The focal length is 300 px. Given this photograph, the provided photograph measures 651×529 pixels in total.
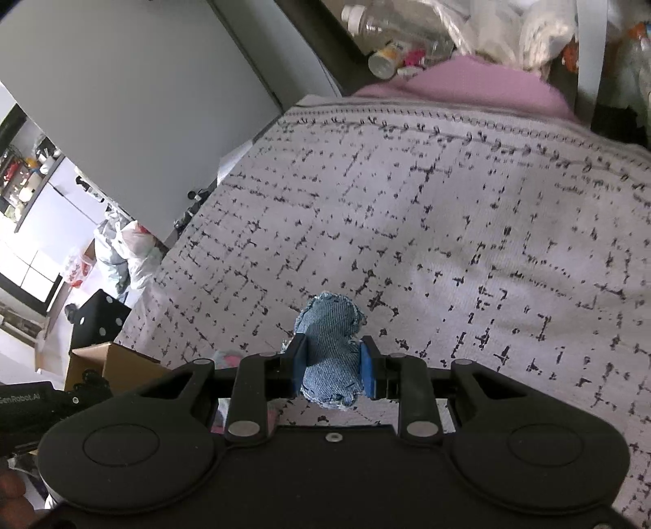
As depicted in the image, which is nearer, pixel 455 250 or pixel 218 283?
pixel 455 250

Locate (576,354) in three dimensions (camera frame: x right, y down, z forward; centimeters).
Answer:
(16.3, 5.8, 15.1)

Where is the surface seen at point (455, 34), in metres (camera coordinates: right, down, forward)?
(0.194, -0.374, 0.349)

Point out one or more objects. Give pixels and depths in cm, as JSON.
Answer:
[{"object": "bedspread", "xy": [468, 244], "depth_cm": 23.7}]

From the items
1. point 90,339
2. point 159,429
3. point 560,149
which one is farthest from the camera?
point 90,339

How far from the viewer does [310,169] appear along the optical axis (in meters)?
0.38

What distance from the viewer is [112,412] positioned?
5.0cm

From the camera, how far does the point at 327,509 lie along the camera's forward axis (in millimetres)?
36

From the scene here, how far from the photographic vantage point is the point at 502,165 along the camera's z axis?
257mm

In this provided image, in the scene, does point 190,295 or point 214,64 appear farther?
point 214,64

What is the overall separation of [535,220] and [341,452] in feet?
0.80

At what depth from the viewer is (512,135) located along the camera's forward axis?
0.27 metres

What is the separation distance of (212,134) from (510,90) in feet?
4.16

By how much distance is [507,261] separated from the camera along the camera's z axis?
0.694ft

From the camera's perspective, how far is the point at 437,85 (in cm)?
38.1

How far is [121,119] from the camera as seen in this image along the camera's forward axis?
0.89 meters

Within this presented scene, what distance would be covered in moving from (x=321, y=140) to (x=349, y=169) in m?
0.09

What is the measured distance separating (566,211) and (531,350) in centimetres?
12.7
